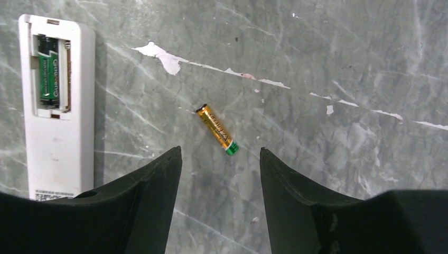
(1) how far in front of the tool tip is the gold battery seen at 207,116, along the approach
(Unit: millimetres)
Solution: ~30mm
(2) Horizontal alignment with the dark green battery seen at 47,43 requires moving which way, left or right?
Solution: Left
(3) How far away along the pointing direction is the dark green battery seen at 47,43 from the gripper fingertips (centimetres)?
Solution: ~4.6cm
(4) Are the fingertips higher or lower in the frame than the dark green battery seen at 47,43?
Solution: Lower
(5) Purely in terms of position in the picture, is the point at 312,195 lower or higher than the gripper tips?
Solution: Lower
